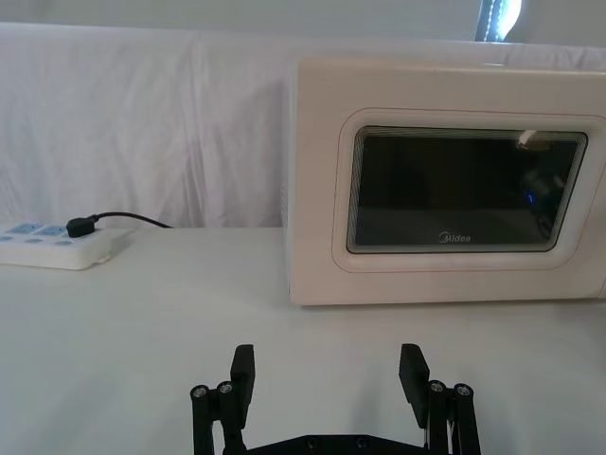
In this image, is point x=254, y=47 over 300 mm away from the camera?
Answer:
yep
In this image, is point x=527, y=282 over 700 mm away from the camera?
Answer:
nope
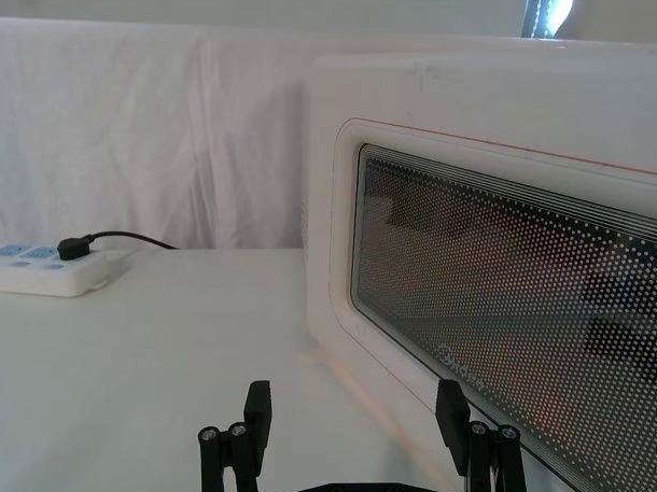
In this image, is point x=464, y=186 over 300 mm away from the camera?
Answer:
nope
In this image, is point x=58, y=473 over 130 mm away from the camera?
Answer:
yep
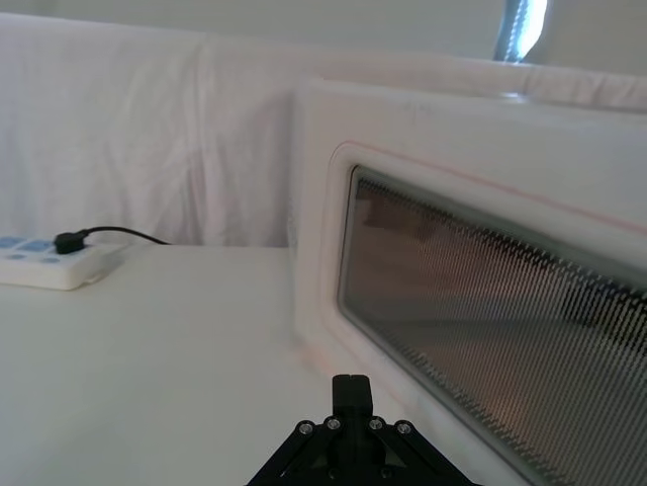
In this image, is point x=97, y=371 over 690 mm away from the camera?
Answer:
nope
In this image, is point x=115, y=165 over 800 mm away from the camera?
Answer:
nope
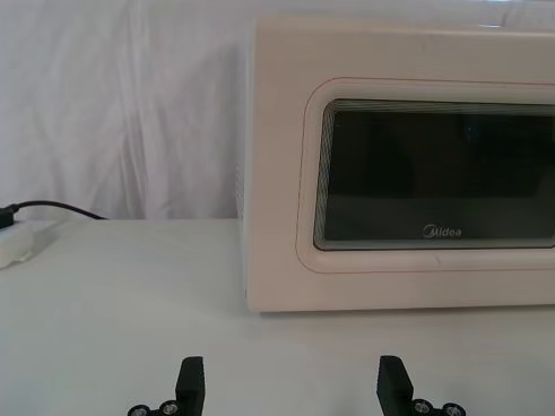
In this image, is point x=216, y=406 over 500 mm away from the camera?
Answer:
nope
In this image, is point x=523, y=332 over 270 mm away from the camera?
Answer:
yep
